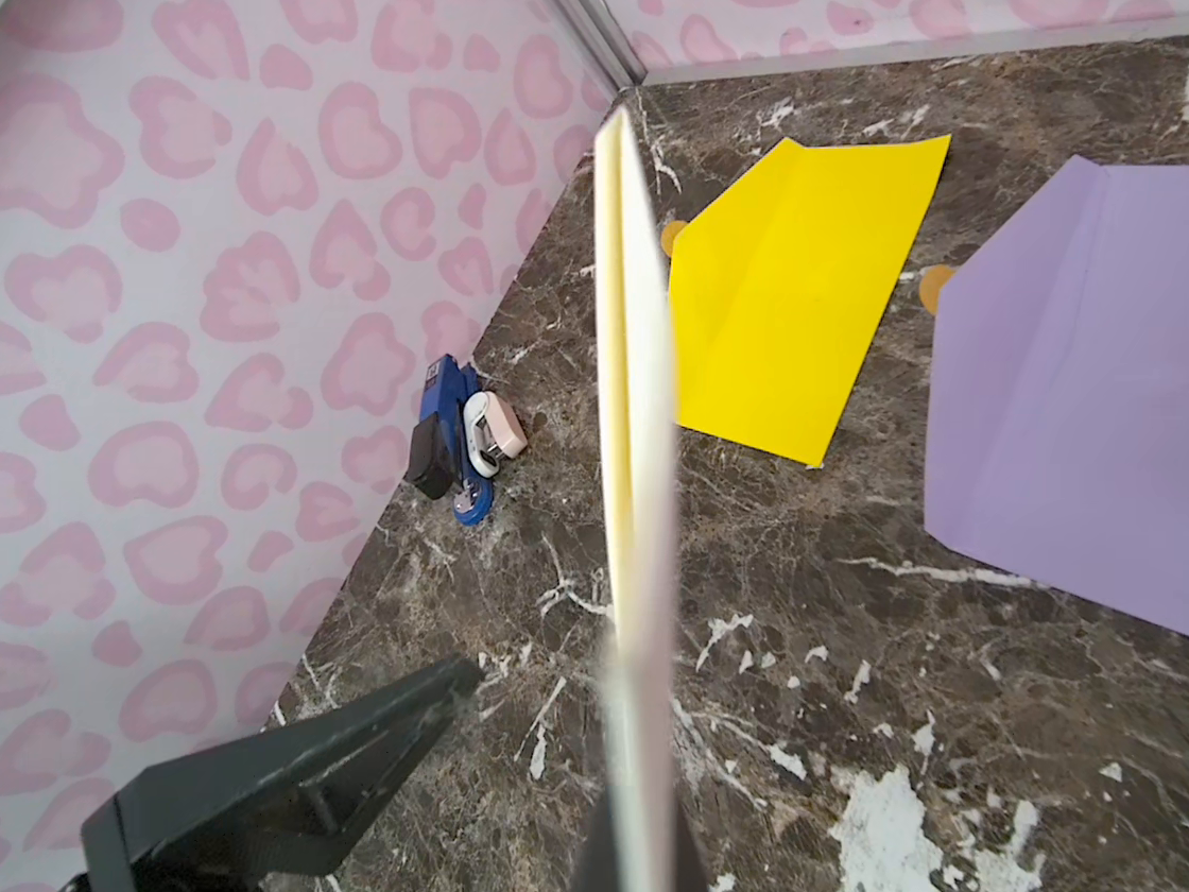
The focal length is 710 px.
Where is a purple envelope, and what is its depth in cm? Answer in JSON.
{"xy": [1138, 316], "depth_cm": 35.1}
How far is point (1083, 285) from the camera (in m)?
0.373
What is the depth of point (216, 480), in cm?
59.0
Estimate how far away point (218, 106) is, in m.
0.525
